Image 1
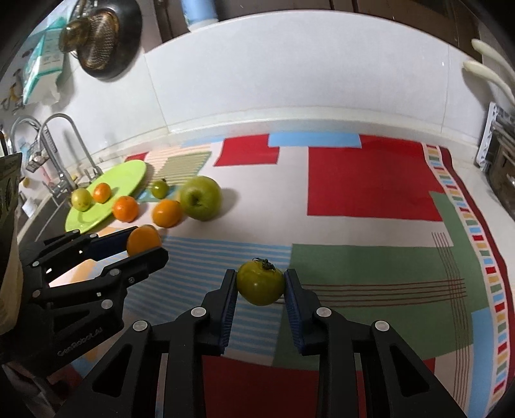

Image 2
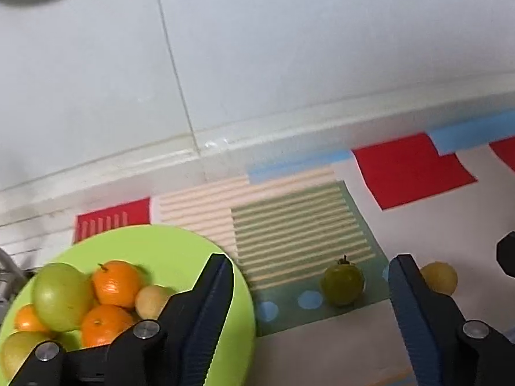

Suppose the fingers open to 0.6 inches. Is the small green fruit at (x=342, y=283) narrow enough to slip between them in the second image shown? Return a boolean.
False
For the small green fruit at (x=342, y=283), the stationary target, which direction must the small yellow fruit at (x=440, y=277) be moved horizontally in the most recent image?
Left
